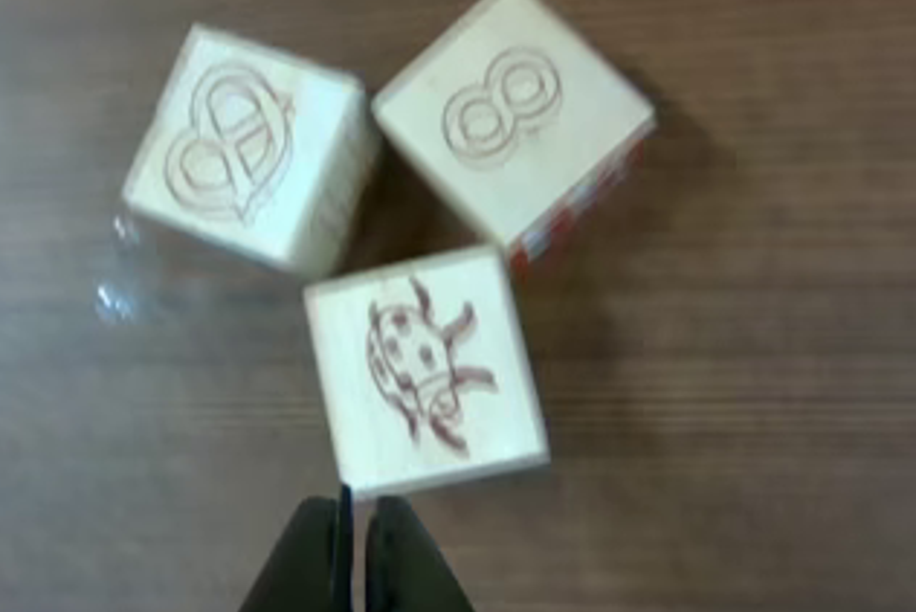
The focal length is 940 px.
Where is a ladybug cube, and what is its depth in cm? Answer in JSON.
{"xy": [418, 346], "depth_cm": 13.4}
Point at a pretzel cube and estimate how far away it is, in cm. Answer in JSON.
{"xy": [259, 152], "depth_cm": 14.3}
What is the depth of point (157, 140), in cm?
14.7
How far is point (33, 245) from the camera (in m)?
0.18
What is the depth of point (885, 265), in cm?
15.3
